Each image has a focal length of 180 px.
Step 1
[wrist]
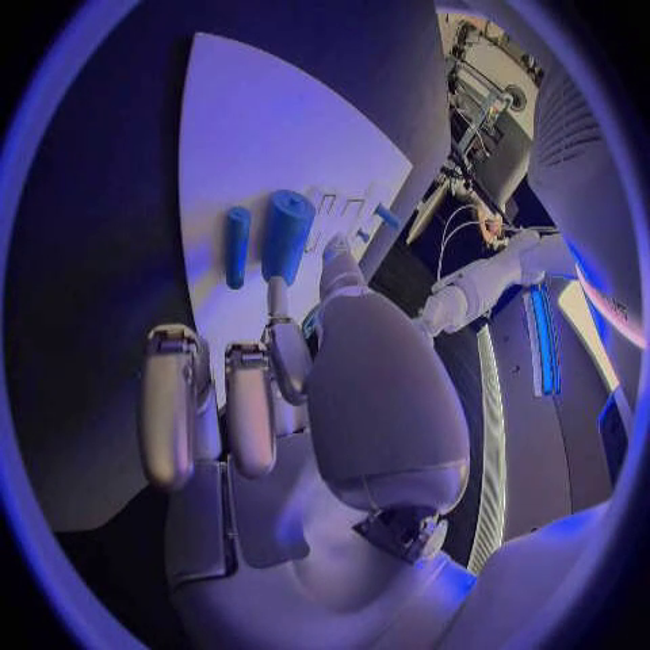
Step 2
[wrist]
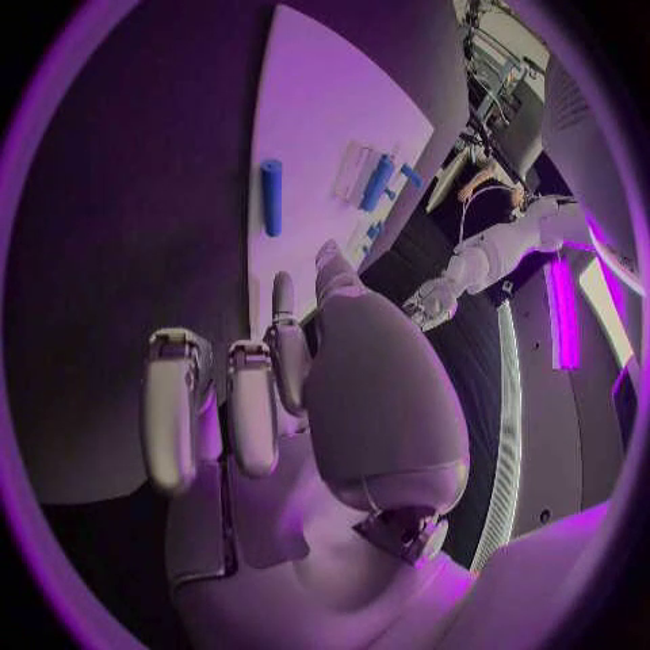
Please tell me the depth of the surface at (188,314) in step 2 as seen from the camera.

About 0.135 m.

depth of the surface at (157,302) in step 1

About 0.092 m.

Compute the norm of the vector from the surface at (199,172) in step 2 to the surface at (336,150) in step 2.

About 0.120 m.

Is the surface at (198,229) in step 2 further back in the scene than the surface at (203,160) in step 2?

Yes.

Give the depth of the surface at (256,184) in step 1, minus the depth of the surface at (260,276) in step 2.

-0.083 m.

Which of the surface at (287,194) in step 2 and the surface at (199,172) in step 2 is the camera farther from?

The surface at (287,194) in step 2.

